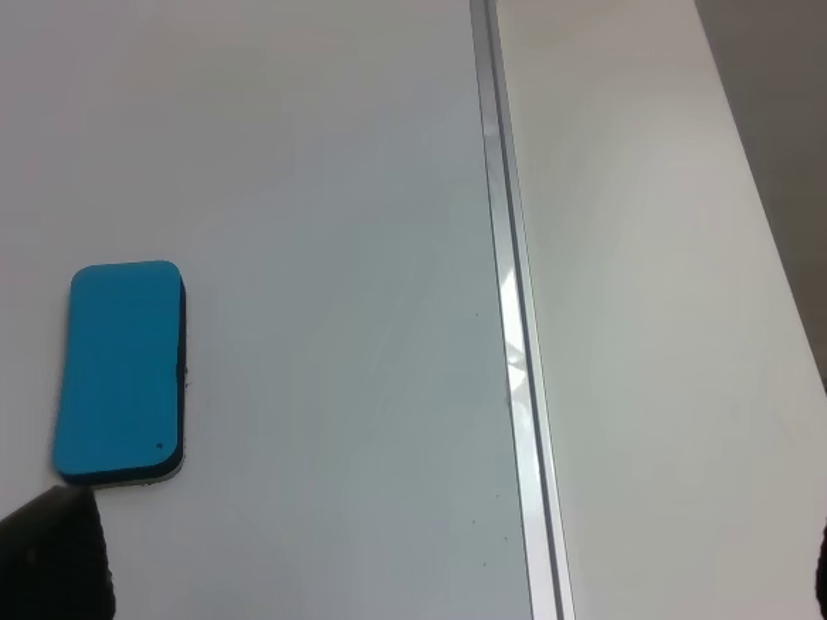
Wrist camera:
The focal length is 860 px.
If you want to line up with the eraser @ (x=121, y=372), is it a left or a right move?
left

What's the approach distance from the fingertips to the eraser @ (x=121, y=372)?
~30.1 centimetres

